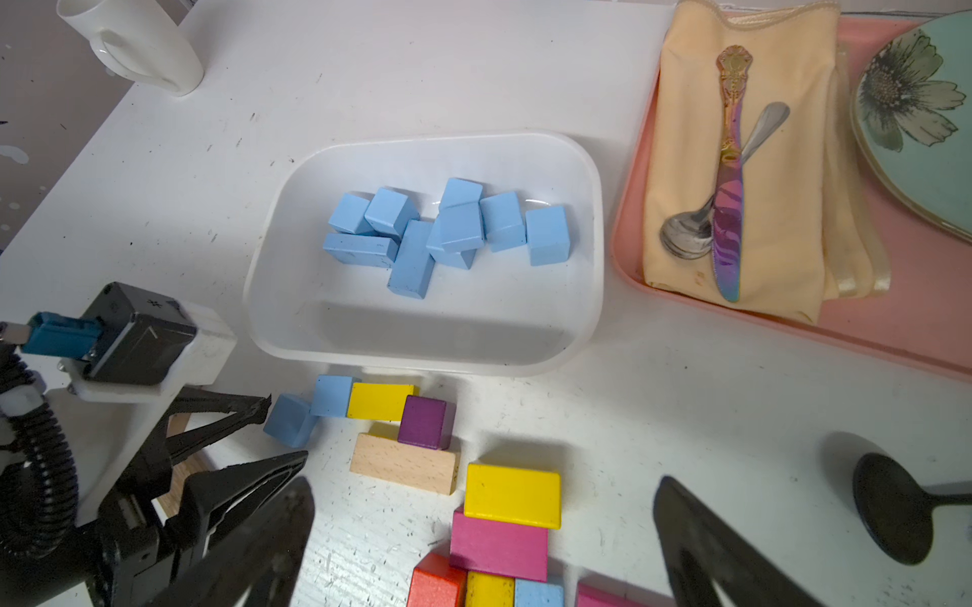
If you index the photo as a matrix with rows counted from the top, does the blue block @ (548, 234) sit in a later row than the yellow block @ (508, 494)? no
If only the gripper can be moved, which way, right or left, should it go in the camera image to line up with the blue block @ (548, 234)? right
